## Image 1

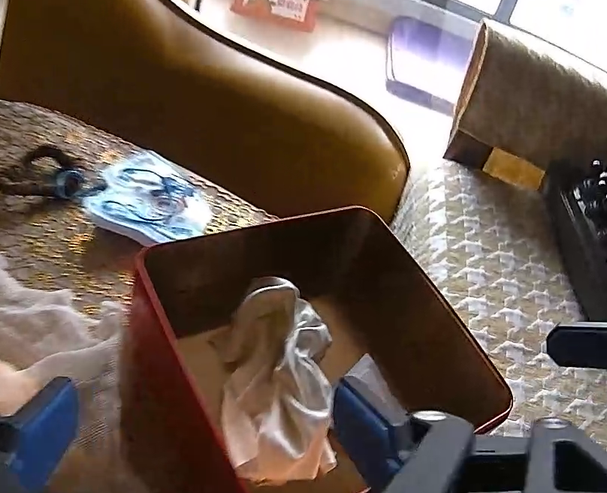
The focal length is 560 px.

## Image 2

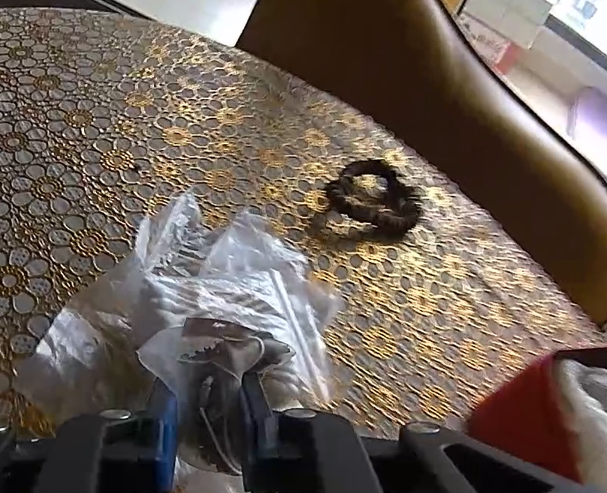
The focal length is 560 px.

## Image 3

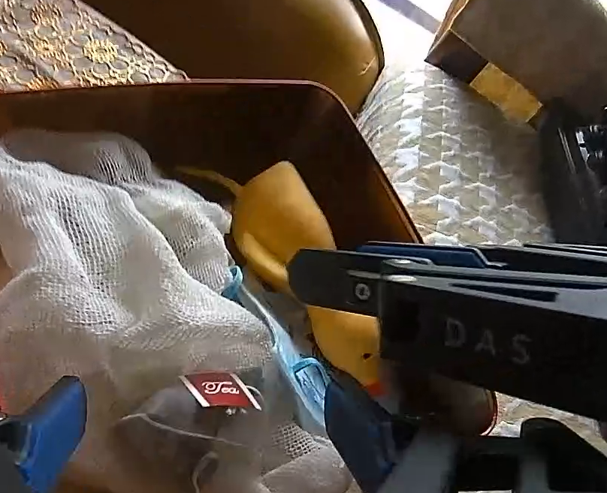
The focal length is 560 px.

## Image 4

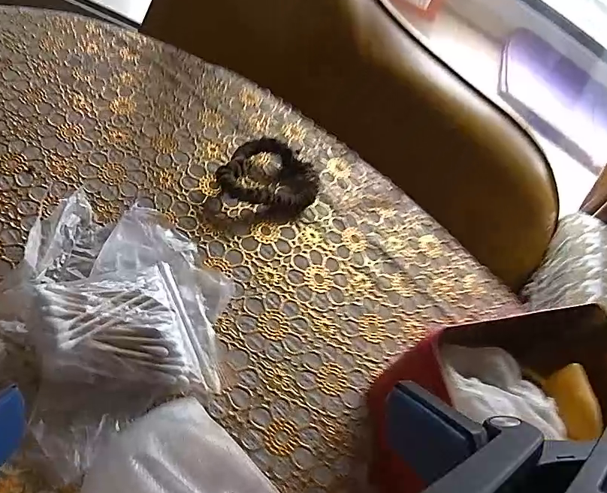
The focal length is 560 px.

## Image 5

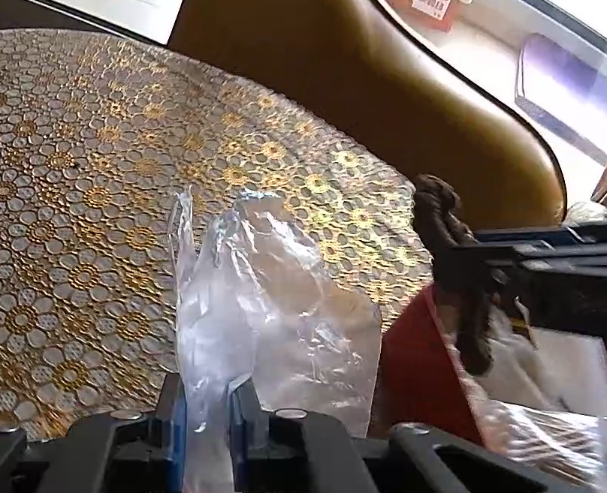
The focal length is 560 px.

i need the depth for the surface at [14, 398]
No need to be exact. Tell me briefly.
About 26 centimeters from the camera.

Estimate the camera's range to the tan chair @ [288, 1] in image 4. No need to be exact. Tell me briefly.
Roughly 62 centimeters.

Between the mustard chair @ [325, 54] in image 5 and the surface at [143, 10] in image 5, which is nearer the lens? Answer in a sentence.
It looks like the mustard chair @ [325, 54] in image 5 is nearer.

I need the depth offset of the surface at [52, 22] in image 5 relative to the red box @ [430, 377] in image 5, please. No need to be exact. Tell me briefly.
Close to 81 centimeters.

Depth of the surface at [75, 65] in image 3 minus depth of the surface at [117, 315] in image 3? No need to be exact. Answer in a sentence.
My estimate is 13 centimeters.

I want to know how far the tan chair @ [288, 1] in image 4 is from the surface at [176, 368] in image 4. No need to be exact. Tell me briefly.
approx 50 centimeters

